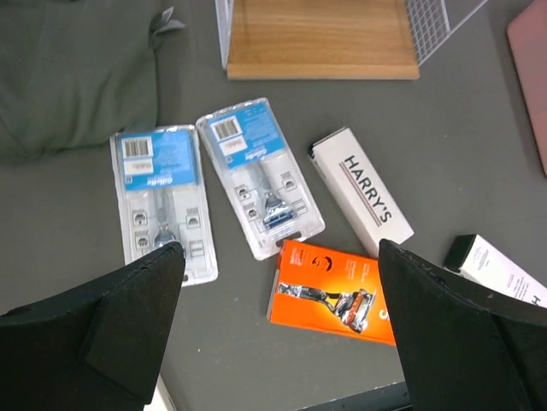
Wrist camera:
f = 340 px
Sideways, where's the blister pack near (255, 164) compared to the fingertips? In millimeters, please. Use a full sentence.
Measured left/right from the fingertips, the blister pack near (255, 164) sits 33 mm left.
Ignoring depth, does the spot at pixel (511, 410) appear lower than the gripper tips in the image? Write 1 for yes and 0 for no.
1.
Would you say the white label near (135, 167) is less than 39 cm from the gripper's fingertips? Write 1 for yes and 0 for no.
1
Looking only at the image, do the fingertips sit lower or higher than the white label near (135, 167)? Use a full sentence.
In the image, the fingertips appear lower than the white label near (135, 167).
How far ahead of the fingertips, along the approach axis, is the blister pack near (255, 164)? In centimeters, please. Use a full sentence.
Depth-wise, along the approach, the blister pack near (255, 164) lies in front of the fingers by 23.8 cm.
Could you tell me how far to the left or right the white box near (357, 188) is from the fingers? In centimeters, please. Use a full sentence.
With respect to the gripper tips, the lateral displacement of the white box near (357, 188) is 9.9 cm right.
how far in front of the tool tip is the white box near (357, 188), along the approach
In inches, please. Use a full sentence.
Counting only the direction the gripper points, the white box near (357, 188) is ahead of the jaw tips by 8.4 in.
